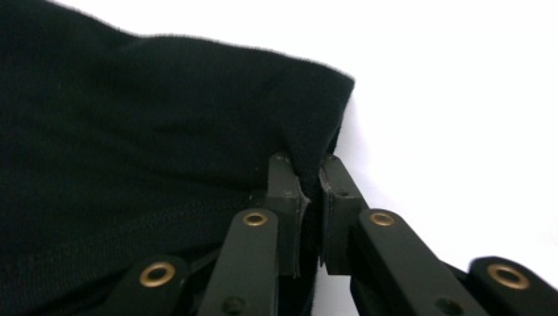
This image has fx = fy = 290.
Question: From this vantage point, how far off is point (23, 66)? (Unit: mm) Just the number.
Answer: 163

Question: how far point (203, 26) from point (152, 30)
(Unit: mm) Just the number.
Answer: 34

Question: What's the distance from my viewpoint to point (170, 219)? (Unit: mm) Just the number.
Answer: 114

